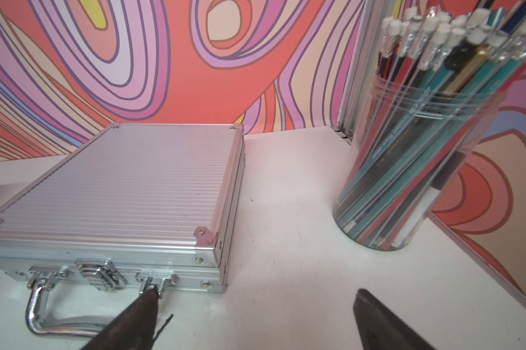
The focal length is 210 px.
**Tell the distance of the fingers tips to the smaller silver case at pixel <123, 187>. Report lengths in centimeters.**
I estimate 18.6 cm.

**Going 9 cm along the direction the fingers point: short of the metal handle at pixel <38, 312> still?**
no

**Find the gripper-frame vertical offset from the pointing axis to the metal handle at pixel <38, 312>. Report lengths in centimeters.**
The metal handle at pixel <38, 312> is 7.6 cm down.

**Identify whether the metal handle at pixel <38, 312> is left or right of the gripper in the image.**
Left, I think.

